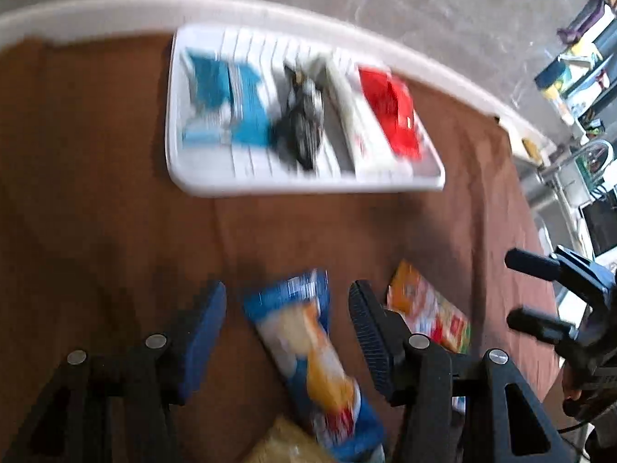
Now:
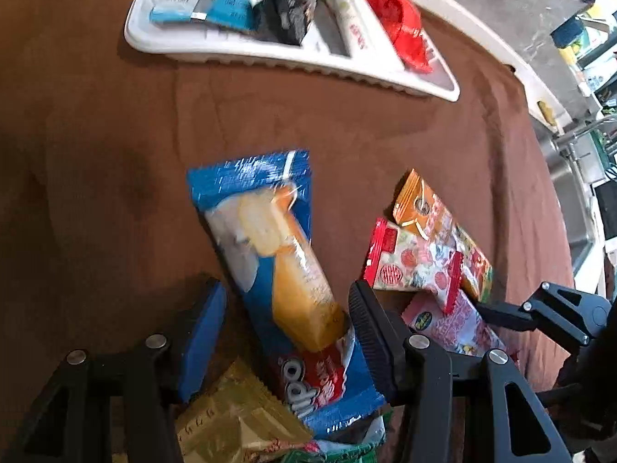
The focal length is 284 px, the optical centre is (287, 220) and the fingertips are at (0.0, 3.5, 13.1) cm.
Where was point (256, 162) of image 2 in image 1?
[289, 283]
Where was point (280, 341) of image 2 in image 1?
[312, 409]
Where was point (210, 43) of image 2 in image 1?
[241, 184]
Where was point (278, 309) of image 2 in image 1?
[312, 388]
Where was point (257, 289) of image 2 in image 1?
[296, 377]
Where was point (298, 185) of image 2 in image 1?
[321, 300]
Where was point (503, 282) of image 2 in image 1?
[480, 334]
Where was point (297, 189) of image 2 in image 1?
[320, 303]
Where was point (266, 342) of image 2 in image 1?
[302, 410]
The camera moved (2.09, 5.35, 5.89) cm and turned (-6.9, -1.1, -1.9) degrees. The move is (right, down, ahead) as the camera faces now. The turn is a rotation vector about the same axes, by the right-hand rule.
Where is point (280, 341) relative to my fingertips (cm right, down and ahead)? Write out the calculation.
Match in image 1: (312, 409)
Lens distortion: too large to triangulate
Estimated depth ≈ 12.2 cm
Right of the camera ≈ -0.3 cm
Down from the camera ≈ 5.6 cm
From the fingertips = (right, down, depth) - fingertips = (-0.3, 5.6, 12.2) - (0.0, 3.5, 13.1) = (-0.3, 2.1, -0.9) cm
Between the fingers? maybe
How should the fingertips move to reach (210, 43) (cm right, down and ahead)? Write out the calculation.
Match in image 1: (241, 184)
Lens distortion: too large to triangulate
Estimated depth ≈ 14.7 cm
Right of the camera ≈ -4.8 cm
Down from the camera ≈ -11.0 cm
From the fingertips = (right, down, depth) - fingertips = (-4.8, -11.0, 14.7) - (0.0, 3.5, 13.1) = (-4.8, -14.5, 1.6) cm
Between the fingers? no
